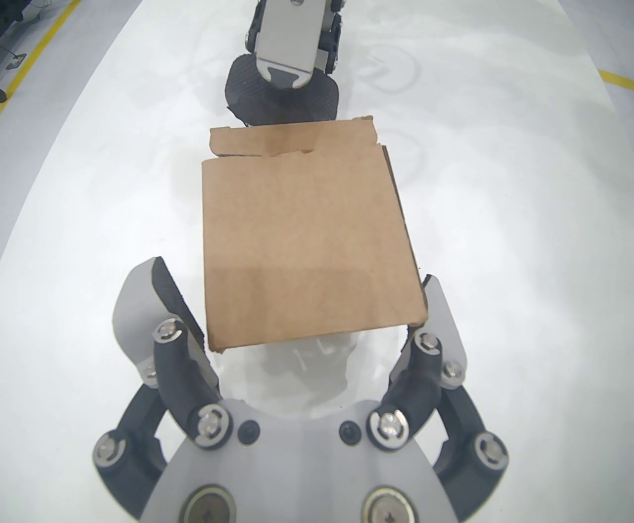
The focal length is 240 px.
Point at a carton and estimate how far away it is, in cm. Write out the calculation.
Position in the image: (307, 239)
Edge pixels: (203, 241), (403, 216)
Size in pixels = √((403 − 203)² + (241 − 216)²) = 202 px
Actual size ≈ 8.3 cm
Depth = focal length × actual size / size in pixels = 240 × 8.3 / 202 = 9.9 cm
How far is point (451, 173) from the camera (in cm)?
19.6
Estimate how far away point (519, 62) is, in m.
0.240
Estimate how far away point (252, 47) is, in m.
0.119
